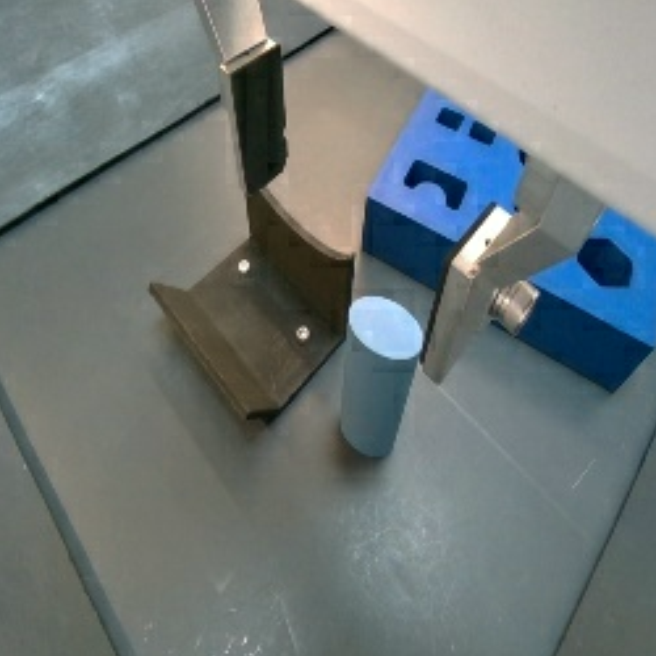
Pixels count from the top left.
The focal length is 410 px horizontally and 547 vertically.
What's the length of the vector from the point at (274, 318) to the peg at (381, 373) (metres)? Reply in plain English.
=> The segment joining the point at (274, 318) and the peg at (381, 373) has a length of 0.139 m.
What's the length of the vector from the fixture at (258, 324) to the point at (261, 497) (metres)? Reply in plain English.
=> The segment joining the fixture at (258, 324) and the point at (261, 497) has a length of 0.107 m.
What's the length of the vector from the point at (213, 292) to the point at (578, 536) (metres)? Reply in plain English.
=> The segment joining the point at (213, 292) and the point at (578, 536) has a length of 0.307 m.
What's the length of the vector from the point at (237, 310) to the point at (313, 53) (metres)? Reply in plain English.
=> The segment joining the point at (237, 310) and the point at (313, 53) has a length of 0.330 m.
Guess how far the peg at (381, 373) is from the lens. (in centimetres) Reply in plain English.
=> The camera sees the peg at (381, 373) at a depth of 22.7 cm.
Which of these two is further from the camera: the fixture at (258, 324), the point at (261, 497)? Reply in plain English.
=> As for the fixture at (258, 324) and the point at (261, 497), the farther away is the fixture at (258, 324).
